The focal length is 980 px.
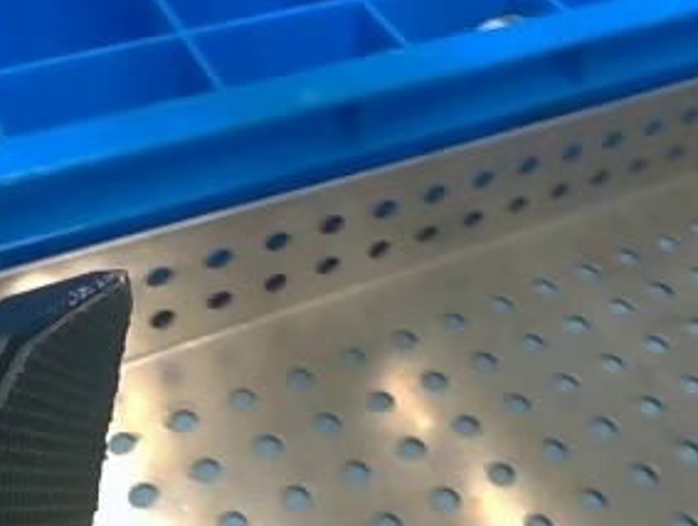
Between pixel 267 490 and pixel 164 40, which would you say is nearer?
pixel 267 490

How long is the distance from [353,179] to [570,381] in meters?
0.08

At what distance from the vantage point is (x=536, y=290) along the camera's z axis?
0.907 ft

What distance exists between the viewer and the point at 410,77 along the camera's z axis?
0.24m

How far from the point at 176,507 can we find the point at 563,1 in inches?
8.92

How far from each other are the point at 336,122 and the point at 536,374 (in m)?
0.08

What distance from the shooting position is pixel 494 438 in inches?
9.49

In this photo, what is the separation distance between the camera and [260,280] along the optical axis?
0.816 ft

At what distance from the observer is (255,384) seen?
0.24 metres

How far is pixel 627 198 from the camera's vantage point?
1.009 feet

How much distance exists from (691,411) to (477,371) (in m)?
0.06

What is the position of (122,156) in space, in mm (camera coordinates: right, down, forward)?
(-50, -24, 215)

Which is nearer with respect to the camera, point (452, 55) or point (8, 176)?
point (8, 176)

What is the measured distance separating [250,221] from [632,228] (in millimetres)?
129

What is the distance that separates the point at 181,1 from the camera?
32.6 centimetres

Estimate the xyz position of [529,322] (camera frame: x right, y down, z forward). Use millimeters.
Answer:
(49, 16, 267)

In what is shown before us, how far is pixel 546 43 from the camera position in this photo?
261mm

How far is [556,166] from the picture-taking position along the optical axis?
0.28 m

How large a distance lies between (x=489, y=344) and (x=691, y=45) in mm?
119

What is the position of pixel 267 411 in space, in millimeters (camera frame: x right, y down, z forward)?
(-20, 36, 240)
